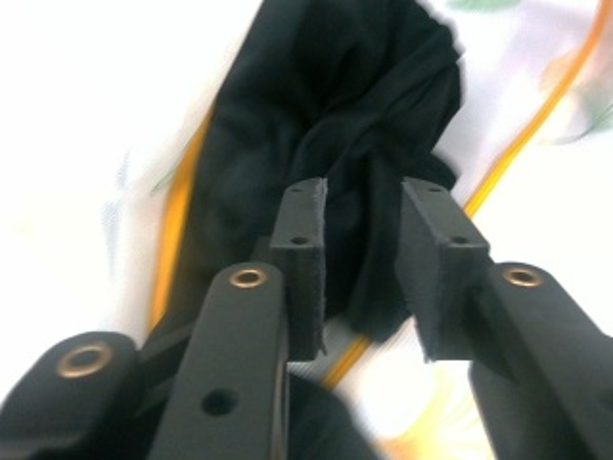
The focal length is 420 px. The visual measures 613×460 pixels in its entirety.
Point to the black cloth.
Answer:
(353, 144)

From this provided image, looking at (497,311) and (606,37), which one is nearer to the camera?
(497,311)

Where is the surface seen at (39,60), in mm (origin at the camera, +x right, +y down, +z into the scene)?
(-190, -121, 310)

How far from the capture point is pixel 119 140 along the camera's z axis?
0.246 metres

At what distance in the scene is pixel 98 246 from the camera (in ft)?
0.672

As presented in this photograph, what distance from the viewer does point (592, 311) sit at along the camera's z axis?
0.486ft

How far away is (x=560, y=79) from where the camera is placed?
21.0cm

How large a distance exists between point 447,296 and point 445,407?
8.0 cm

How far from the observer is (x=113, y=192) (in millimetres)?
223

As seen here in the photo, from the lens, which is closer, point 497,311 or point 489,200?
point 497,311

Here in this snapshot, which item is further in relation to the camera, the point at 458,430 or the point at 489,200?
the point at 489,200

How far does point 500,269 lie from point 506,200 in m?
0.120

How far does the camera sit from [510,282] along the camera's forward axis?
6.9 cm

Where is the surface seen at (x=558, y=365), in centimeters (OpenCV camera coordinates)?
(3.3, 1.8, 5.2)

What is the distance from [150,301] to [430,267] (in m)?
0.135

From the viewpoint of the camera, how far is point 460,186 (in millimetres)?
187

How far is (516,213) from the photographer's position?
17.5 centimetres

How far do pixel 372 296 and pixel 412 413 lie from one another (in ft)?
0.139
